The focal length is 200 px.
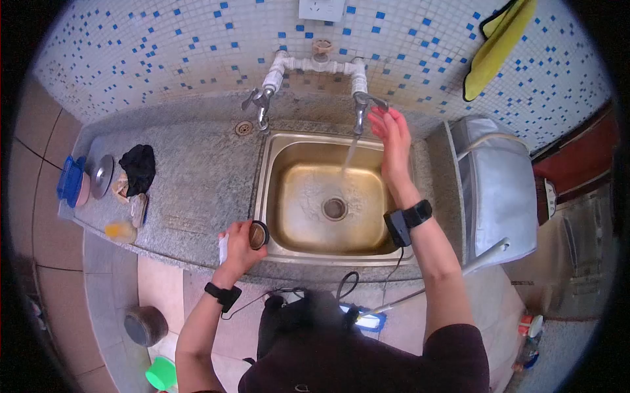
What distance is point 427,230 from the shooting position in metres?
0.315

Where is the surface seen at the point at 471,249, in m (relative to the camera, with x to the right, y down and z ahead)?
(0.497, 0.184, 0.504)

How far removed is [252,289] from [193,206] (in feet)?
3.149

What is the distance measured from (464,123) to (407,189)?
539 mm

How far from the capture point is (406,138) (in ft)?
1.120

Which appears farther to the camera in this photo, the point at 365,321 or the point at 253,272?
the point at 365,321

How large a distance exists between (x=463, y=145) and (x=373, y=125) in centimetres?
42.8

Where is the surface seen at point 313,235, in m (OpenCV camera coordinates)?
(-0.025, 0.170, 0.808)

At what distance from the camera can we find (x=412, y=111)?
619 millimetres

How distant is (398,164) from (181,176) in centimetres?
74.9

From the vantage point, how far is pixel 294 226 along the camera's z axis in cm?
80.2

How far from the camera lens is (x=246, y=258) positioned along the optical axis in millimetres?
401

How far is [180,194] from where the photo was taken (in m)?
0.635

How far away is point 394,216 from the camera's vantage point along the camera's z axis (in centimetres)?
32.5

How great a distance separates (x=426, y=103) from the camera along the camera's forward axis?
22.99 inches

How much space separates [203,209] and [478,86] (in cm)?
95.4

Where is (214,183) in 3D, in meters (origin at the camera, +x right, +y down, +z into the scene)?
(-0.373, -0.036, 0.654)

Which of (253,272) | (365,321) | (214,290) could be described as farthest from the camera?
(365,321)

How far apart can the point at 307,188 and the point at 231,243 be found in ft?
1.632

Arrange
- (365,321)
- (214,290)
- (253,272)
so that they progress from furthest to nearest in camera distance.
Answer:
(365,321), (253,272), (214,290)

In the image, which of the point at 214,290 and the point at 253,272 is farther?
the point at 253,272

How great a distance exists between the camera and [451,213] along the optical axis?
0.585 meters
